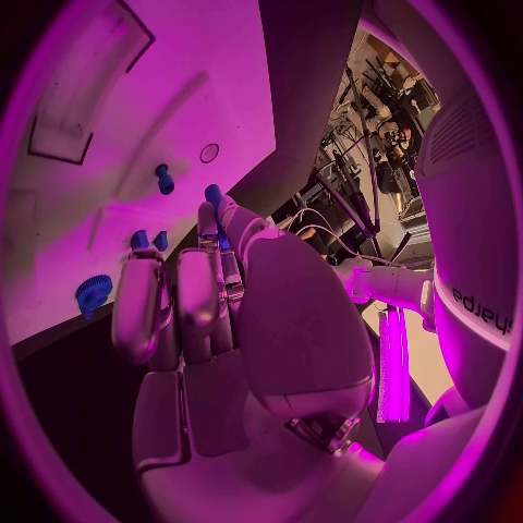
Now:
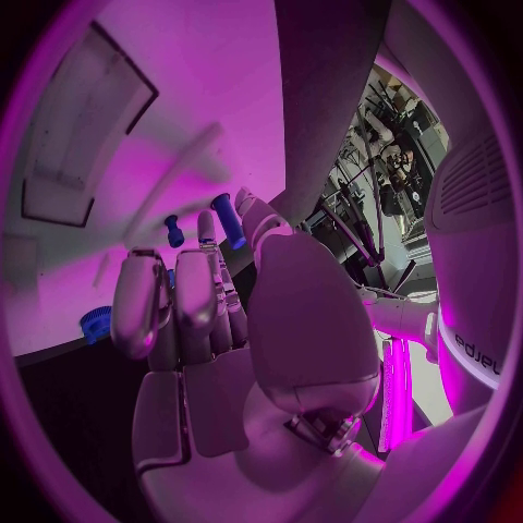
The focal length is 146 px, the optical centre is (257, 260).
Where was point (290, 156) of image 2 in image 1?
[278, 113]
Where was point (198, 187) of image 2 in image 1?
[188, 136]
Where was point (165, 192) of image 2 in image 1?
[156, 138]
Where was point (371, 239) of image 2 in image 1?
[366, 211]
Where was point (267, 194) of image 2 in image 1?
[257, 153]
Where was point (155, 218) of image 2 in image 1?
[146, 168]
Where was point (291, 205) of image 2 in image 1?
[283, 171]
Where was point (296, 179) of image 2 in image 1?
[287, 140]
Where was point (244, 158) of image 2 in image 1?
[232, 109]
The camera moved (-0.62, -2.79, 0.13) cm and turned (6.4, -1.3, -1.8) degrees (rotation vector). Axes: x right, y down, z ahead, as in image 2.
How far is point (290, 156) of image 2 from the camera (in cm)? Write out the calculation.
In image 1: (278, 113)
Lens distortion: too large to triangulate
Estimated depth ≈ 16.4 cm
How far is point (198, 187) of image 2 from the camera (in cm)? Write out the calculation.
In image 1: (188, 136)
Lens distortion: too large to triangulate
Estimated depth ≈ 10.9 cm
